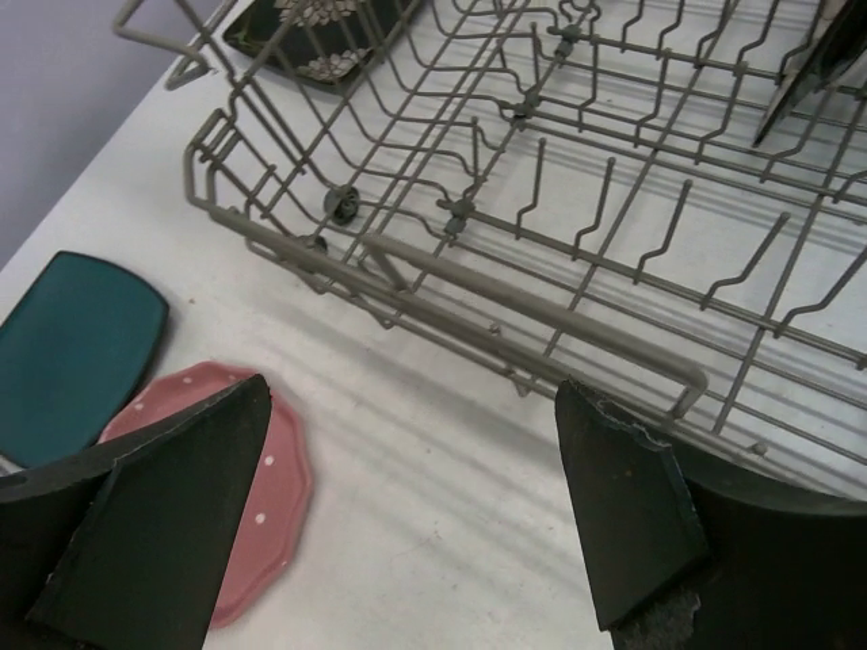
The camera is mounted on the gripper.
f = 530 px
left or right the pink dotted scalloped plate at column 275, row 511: left
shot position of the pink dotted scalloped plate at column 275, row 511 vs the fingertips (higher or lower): lower
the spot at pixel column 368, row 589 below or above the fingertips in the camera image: below
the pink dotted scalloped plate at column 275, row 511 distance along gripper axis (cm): 5.8
